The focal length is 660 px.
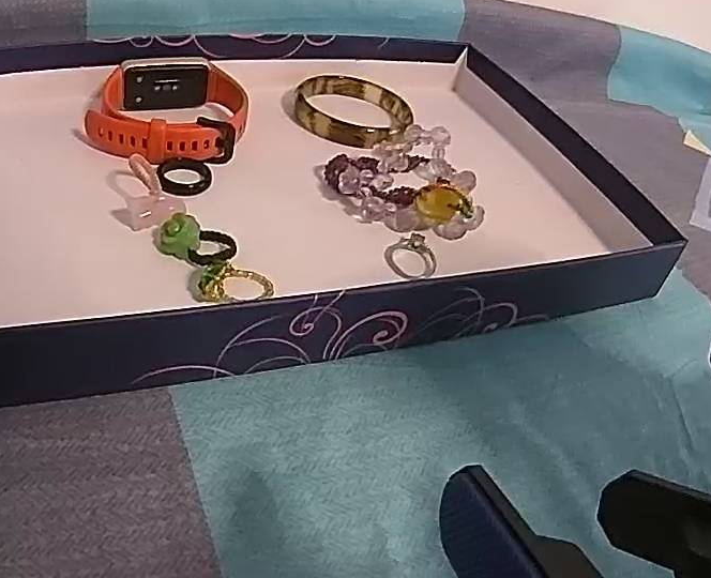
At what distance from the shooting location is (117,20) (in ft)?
1.099

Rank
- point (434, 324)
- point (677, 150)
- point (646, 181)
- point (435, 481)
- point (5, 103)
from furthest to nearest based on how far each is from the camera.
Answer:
1. point (677, 150)
2. point (646, 181)
3. point (5, 103)
4. point (434, 324)
5. point (435, 481)

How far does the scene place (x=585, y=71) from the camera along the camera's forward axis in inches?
19.88

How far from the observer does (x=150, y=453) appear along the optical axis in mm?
164

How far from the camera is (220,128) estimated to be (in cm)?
25.8

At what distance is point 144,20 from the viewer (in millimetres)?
342

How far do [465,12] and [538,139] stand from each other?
0.485 feet

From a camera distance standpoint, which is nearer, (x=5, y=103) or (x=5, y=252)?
(x=5, y=252)

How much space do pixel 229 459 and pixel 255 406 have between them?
0.020 m

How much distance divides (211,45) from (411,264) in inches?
6.07

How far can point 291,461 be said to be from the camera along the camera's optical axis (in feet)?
0.571

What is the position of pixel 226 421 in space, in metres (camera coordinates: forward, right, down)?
(0.178, -0.035, 0.037)

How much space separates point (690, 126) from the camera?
471 mm

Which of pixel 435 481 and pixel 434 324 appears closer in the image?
pixel 435 481

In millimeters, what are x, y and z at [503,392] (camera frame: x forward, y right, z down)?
(213, 50, 33)

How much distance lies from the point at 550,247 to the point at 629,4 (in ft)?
1.164

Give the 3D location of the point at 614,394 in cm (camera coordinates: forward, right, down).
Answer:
(22.6, 9.6, 3.7)

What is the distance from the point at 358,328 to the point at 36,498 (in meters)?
0.103

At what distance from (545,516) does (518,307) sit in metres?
0.075

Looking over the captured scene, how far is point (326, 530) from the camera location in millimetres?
161

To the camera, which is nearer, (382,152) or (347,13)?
(382,152)

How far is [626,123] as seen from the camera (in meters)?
0.428

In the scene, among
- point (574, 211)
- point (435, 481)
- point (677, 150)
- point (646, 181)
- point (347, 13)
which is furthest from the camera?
point (677, 150)
